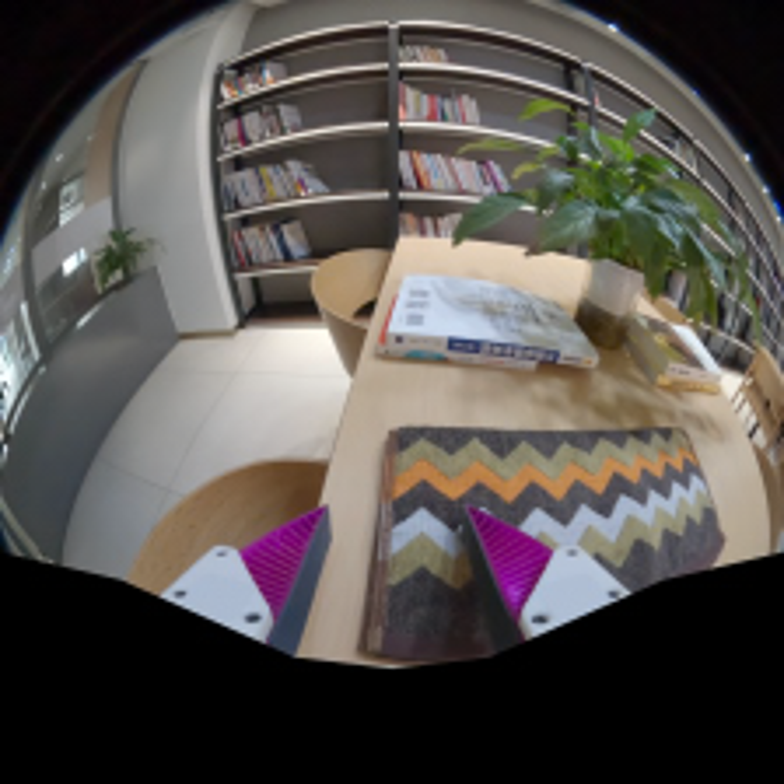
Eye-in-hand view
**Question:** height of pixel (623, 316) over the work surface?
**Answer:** Its height is 59mm.

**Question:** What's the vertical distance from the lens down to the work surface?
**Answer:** It's 209mm up.

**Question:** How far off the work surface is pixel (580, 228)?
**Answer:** It's 171mm up.

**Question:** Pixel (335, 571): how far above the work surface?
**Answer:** It's 0mm up.

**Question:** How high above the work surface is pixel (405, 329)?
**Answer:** Its height is 37mm.

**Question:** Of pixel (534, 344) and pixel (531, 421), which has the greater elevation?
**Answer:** Pixel (534, 344) is higher.

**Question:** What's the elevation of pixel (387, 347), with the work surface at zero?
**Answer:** Its height is 15mm.

